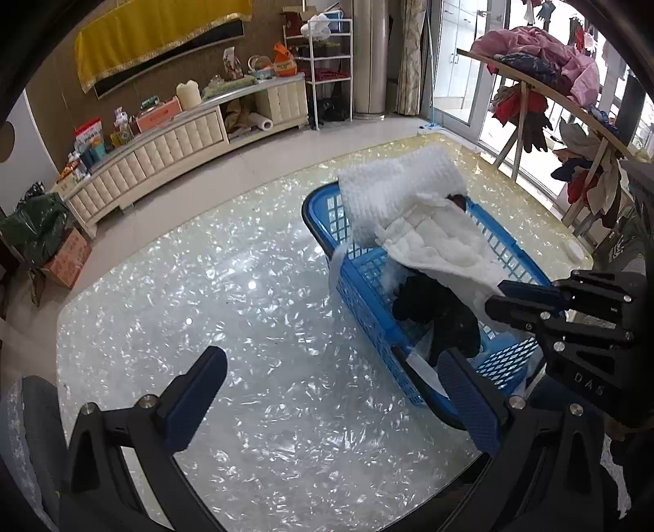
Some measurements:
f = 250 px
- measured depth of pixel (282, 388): 10 in
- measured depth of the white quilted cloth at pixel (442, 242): 7 in
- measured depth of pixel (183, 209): 44 in
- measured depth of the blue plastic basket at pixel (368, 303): 7 in
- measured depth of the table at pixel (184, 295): 13 in
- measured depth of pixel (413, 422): 9 in
